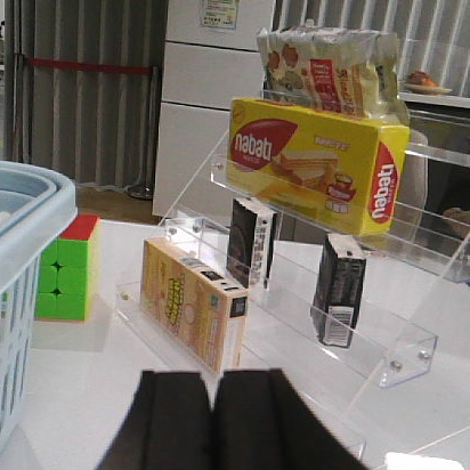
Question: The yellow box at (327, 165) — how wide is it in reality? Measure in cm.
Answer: roughly 9.2 cm

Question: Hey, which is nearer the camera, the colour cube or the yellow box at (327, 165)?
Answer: the yellow box

